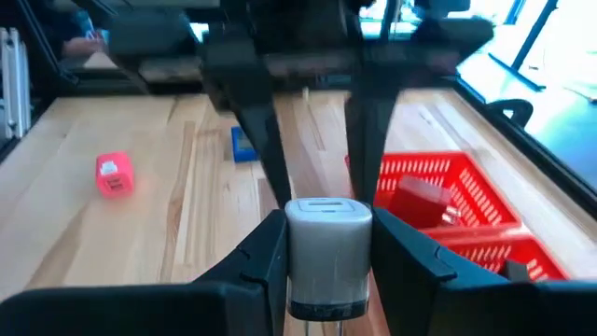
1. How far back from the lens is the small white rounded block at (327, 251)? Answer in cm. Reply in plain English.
The camera is separated from the small white rounded block at (327, 251) by 9.6cm.
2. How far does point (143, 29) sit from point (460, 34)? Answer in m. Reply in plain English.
Measured point to point, point (460, 34) and point (143, 29) are 0.153m apart.
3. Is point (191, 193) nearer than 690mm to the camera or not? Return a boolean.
True
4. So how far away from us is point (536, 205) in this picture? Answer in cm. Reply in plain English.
The z-distance from the camera to point (536, 205) is 38.9cm.
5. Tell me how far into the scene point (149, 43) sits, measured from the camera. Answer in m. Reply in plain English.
Measured from the camera, point (149, 43) is 0.134m away.
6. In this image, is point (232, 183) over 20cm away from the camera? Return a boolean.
True
